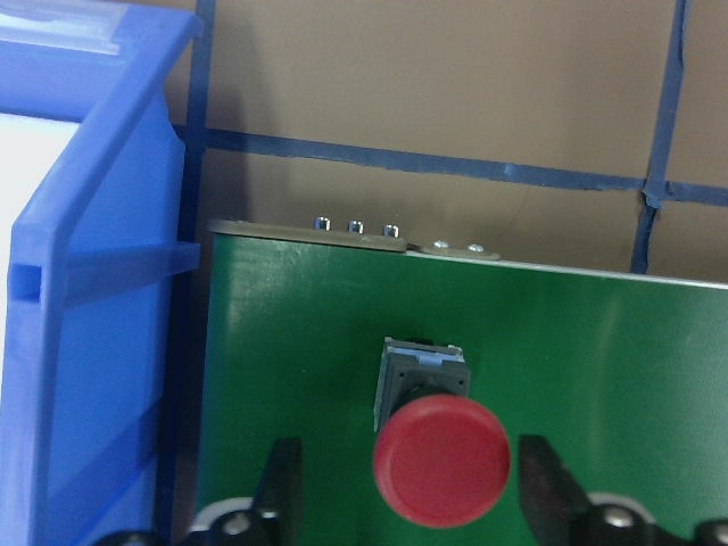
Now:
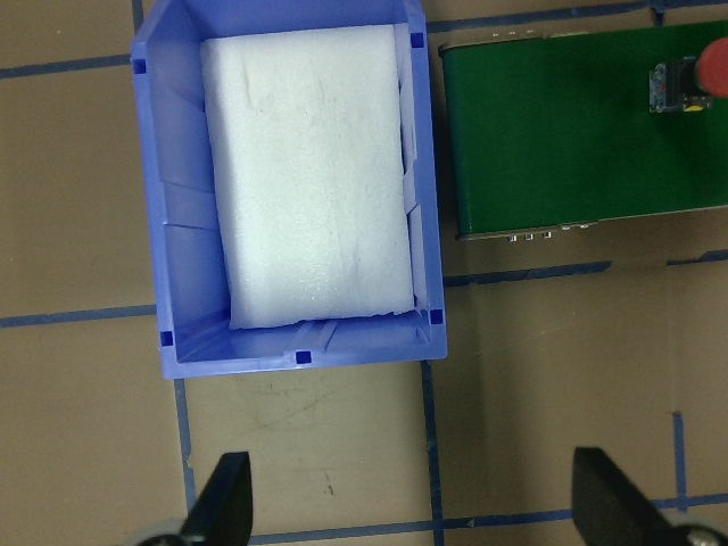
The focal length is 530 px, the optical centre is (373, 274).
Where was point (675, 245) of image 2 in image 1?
out of view
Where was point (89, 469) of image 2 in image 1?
out of view
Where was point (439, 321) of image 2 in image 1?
out of view
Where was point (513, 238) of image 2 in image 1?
out of view
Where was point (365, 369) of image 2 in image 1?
out of view
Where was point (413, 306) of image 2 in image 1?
out of view
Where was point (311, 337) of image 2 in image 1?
out of view
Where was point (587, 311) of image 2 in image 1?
out of view
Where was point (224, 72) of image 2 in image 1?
out of view
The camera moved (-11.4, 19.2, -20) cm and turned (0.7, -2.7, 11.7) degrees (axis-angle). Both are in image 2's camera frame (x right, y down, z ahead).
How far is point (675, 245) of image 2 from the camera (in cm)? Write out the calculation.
In image 1: out of view, so can't triangulate
Depth by eye ≈ 50.4 cm
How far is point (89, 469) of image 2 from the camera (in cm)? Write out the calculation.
In image 1: out of view, so can't triangulate
Depth by eye ≈ 53.8 cm
